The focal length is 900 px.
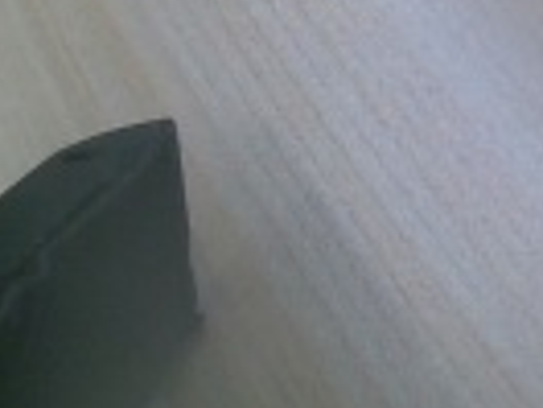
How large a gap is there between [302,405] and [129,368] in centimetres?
2.5

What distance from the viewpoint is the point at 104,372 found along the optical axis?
0.259 ft

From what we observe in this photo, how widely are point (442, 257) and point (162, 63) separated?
0.045 meters

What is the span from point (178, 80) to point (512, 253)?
4.9 centimetres

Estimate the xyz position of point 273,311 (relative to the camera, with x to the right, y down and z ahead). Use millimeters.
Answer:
(1, 12, 106)

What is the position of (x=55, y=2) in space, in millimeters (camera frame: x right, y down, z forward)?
(-28, -28, 130)

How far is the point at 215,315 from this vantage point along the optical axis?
108 mm

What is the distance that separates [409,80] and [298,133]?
1.5 centimetres

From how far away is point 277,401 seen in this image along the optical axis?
0.335 feet

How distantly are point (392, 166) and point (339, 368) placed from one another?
0.080ft

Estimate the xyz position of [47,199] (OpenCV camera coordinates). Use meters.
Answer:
(-0.017, -0.001, 0.076)

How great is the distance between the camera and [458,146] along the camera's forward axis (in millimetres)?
108

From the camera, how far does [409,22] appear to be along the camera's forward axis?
116 mm

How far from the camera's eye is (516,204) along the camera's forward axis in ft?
0.339

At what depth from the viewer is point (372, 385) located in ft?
0.329

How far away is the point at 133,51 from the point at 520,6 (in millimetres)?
51

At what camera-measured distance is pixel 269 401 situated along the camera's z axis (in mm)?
102

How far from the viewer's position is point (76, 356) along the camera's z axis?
7.4 cm
